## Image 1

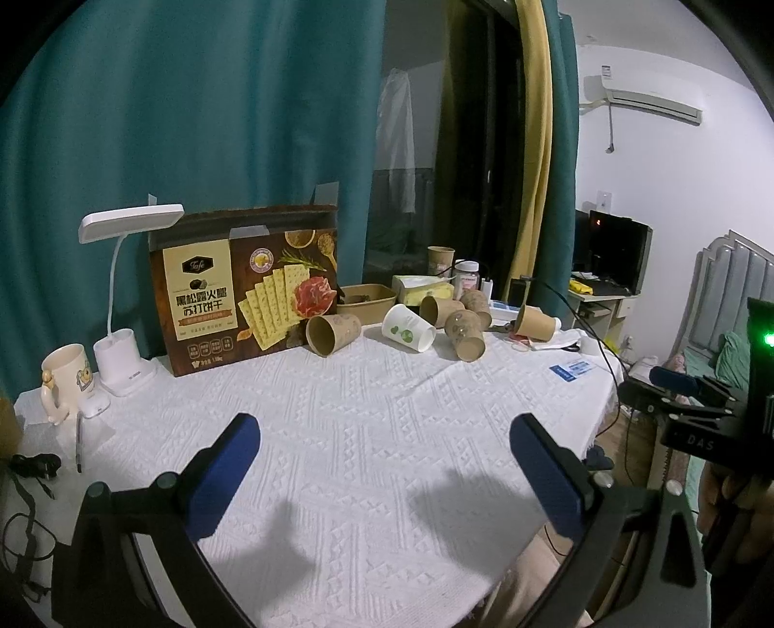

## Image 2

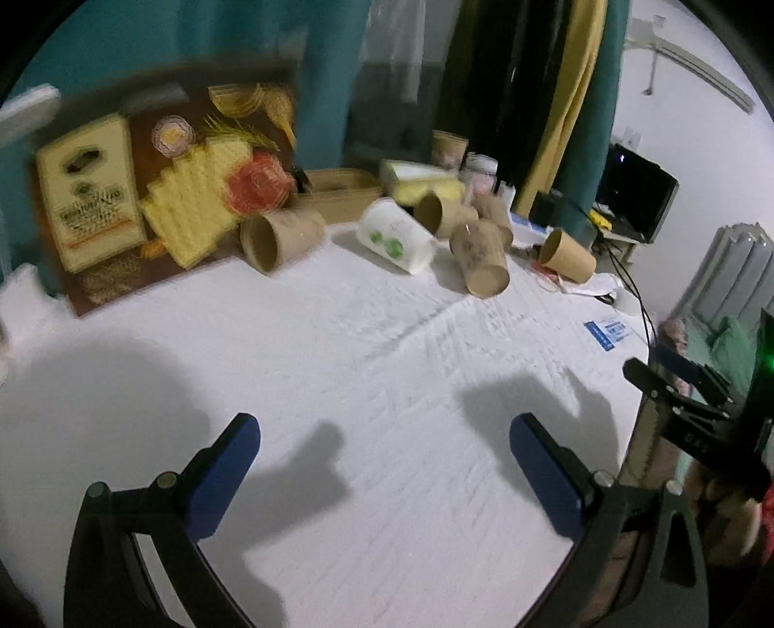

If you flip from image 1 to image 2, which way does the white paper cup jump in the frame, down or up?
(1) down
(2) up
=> 2
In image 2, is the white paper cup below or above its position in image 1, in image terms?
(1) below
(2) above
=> 2
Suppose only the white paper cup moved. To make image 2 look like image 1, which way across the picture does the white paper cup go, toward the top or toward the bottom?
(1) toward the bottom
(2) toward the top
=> 1
